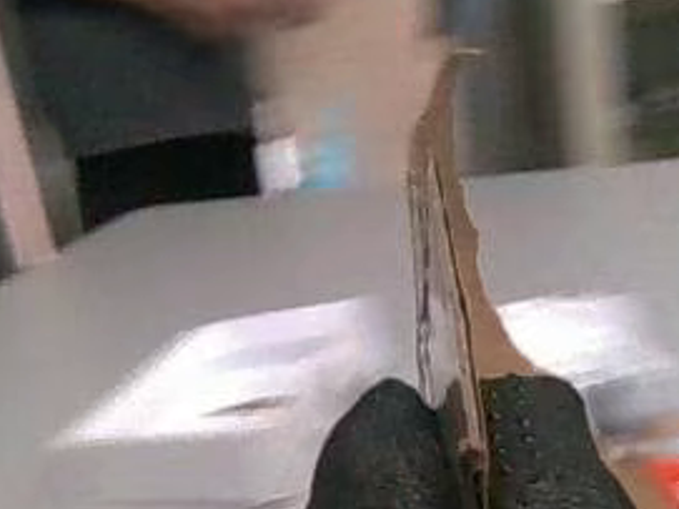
Which is nearest the camera out of pixel (620, 404) and pixel (372, 419)?
Answer: pixel (372, 419)
Would pixel (231, 359) be farther from the viewpoint than pixel (562, 382)? Yes or no?
Answer: yes
depth check: pixel (429, 425) beyond pixel (281, 407)? Yes or no?
Answer: no
Pixel (504, 427) is how far from the camera?
Answer: approximately 7.8 cm
